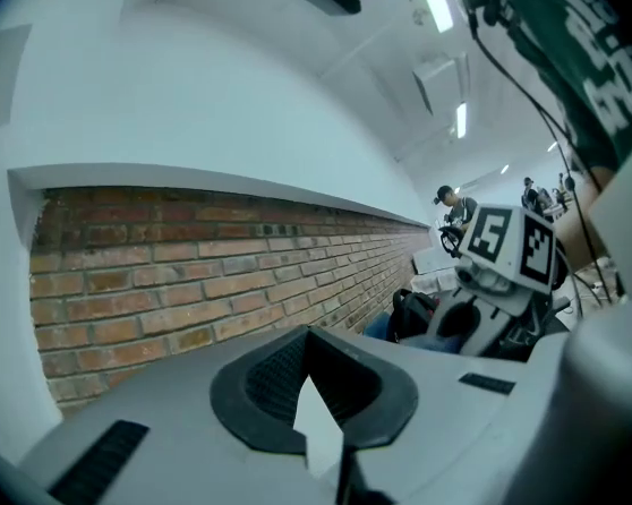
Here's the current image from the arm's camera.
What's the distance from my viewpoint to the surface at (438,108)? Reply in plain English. It's roughly 76.2 inches from the lens.
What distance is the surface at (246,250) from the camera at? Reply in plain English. It's about 20.9 inches away.
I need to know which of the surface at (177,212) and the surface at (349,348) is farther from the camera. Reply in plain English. The surface at (177,212) is further.
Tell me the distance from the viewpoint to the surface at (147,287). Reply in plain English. Roughly 12.0 inches.
